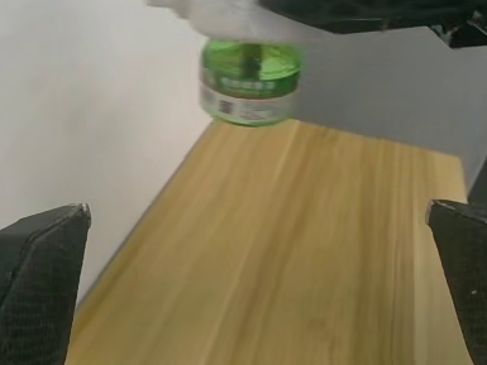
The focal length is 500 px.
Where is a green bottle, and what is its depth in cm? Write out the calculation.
Location: (251, 80)
Edges: (201, 80), (297, 87)
Apparent size = sqrt((297 - 201)^2 + (87 - 80)^2) = 96 px
Physical size: about 3.8 cm
Depth = focal length * physical size / apparent size = 500 * 3.8 / 96 = 19.8 cm
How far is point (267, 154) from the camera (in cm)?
54.6
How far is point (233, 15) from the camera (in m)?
0.161
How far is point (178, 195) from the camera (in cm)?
47.3
